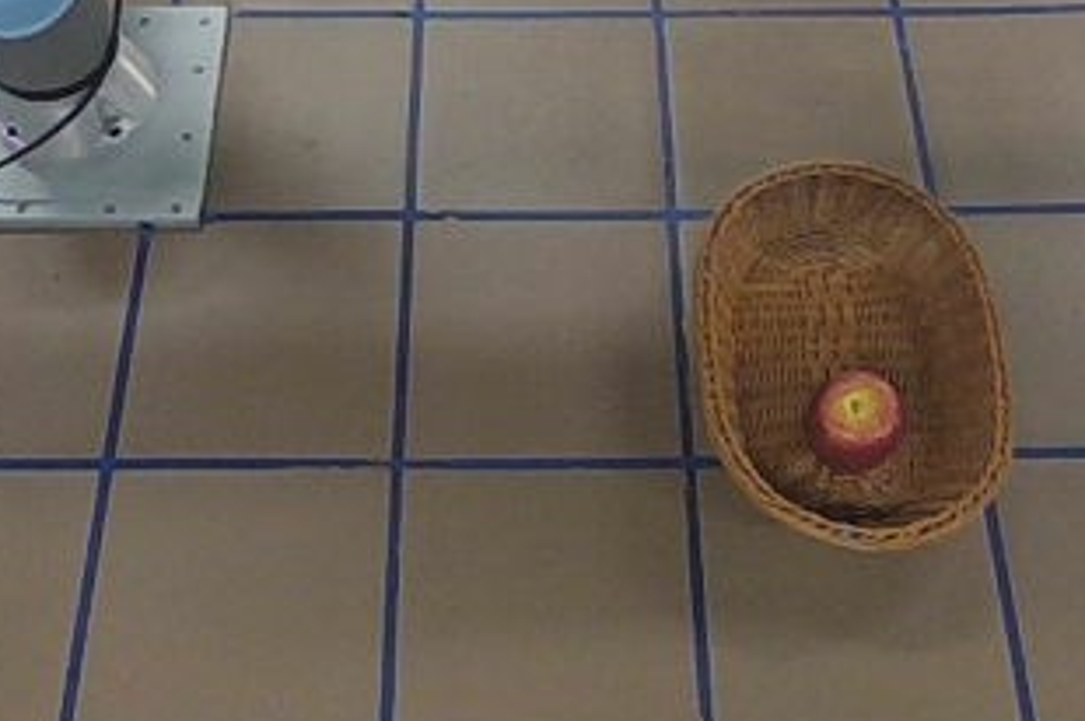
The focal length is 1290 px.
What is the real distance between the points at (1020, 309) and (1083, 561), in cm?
22.5
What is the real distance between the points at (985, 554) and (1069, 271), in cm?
28.3
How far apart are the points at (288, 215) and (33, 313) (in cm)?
23.8
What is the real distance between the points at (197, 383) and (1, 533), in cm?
19.3
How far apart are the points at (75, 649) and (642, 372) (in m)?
0.50
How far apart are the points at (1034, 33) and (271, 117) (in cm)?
75.7
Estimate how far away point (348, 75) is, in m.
1.26
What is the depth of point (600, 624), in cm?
99.9
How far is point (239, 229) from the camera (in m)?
1.18
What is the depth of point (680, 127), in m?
1.23
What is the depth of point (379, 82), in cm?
125.5
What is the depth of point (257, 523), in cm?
104.1
